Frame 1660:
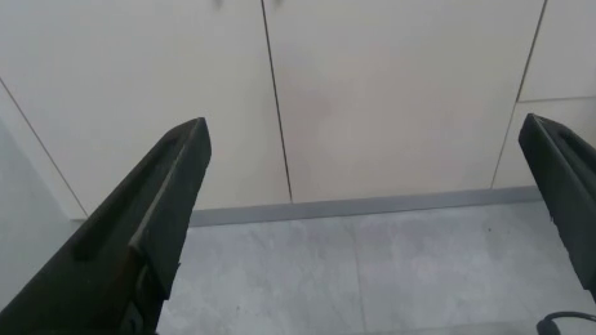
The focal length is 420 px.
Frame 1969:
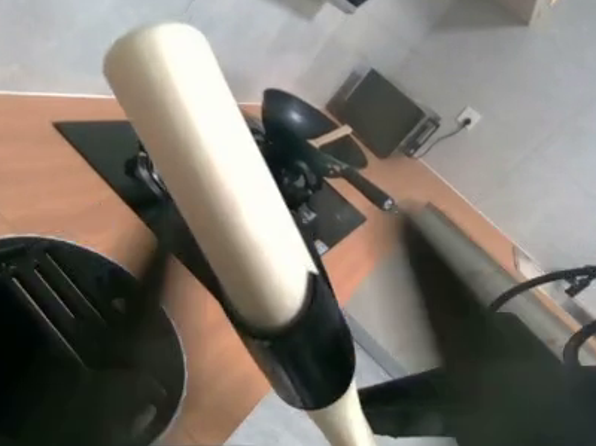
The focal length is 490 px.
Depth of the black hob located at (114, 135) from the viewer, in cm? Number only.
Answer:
76.2
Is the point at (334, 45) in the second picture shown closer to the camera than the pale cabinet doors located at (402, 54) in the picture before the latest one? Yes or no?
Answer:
no
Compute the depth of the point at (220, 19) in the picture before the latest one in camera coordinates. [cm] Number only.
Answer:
56.6
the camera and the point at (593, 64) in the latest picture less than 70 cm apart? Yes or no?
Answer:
no
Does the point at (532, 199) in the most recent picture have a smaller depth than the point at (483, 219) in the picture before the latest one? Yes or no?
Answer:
no
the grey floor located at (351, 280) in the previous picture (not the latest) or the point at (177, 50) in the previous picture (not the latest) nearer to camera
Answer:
point at (177, 50) in the previous picture (not the latest)
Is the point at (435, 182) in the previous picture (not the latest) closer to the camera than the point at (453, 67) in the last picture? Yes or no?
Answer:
yes
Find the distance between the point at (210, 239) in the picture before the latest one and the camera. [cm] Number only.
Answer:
92.8
